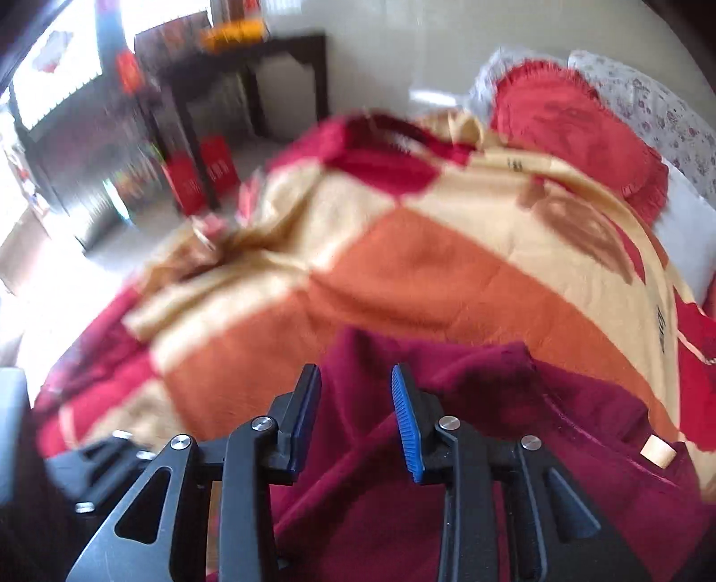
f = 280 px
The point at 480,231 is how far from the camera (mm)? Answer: 193 mm
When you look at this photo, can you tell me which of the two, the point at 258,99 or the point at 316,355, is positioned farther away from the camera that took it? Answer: The point at 258,99
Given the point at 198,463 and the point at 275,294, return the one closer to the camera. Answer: The point at 198,463
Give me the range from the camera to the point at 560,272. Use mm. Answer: 158 mm
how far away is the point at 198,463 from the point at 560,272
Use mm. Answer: 225 mm
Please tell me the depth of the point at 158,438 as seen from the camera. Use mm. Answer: 135 mm
